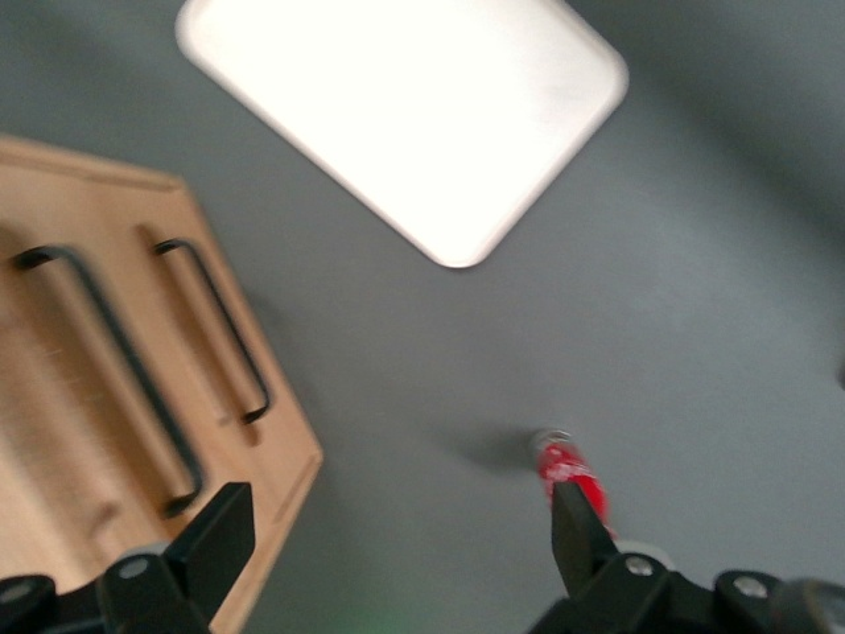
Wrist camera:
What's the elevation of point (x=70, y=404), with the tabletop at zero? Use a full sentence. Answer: Relative to the tabletop, the height of point (x=70, y=404) is 29.3 cm.
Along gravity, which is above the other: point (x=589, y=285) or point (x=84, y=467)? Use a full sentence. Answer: Of point (x=589, y=285) and point (x=84, y=467), point (x=84, y=467) is higher.
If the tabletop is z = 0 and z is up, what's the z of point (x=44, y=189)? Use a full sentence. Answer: Relative to the tabletop, the height of point (x=44, y=189) is 21.6 cm.
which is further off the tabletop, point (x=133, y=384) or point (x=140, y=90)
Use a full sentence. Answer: The one that's higher is point (x=133, y=384).
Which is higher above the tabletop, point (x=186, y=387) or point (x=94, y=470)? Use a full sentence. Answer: Of point (x=186, y=387) and point (x=94, y=470), point (x=94, y=470) is higher.
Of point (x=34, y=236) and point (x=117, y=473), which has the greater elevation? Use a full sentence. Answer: The one that's higher is point (x=117, y=473).
